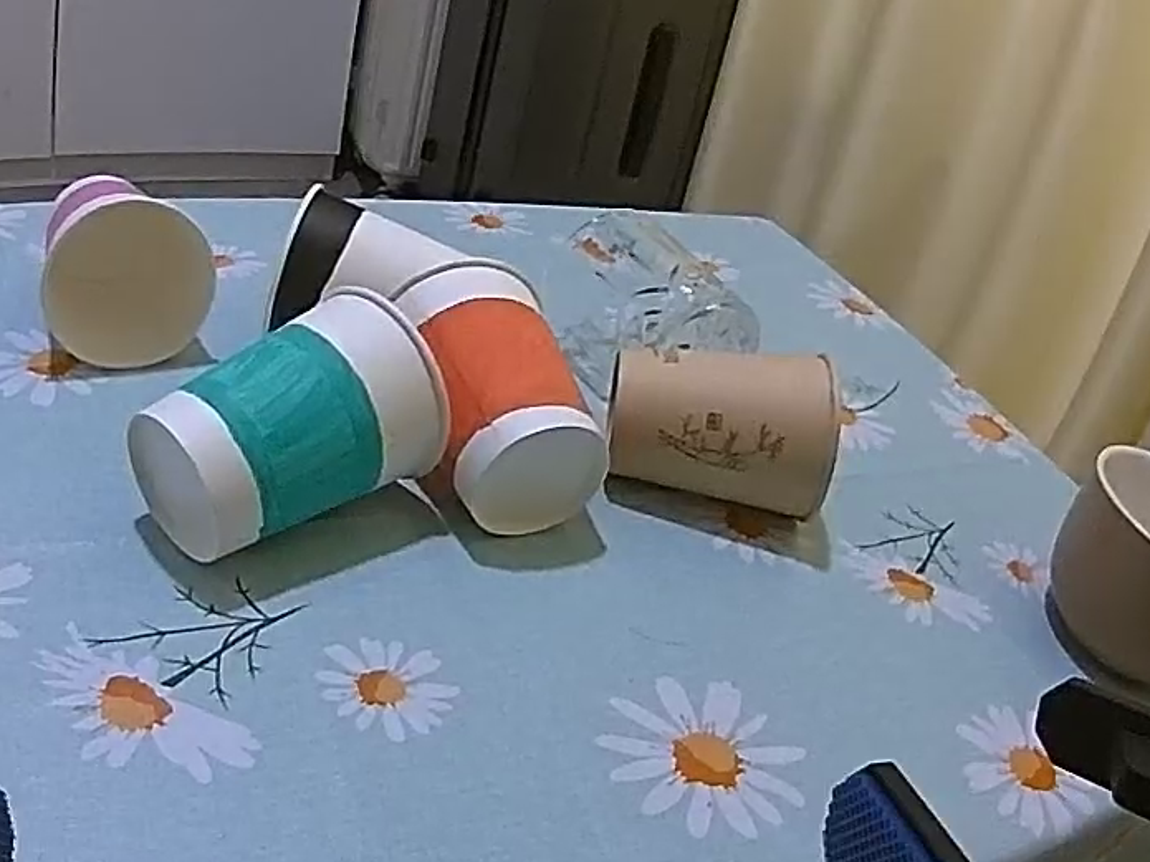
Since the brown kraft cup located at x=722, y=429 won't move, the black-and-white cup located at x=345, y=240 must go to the right in the image to meet it.
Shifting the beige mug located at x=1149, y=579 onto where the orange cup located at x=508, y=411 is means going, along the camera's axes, 25.6 cm to the left, 6.2 cm up and 2.1 cm forward.
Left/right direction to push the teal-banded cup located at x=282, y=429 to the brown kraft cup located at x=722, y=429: right.
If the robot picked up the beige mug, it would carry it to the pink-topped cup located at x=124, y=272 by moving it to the left in the frame.
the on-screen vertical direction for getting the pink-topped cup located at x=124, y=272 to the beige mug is down
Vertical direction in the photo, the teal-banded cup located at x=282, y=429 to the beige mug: down.
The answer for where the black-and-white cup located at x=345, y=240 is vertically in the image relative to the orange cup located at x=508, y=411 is up.
